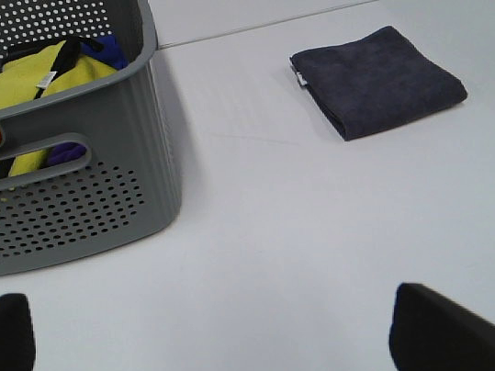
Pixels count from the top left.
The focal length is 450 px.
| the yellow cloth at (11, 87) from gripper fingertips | 0.430 meters |
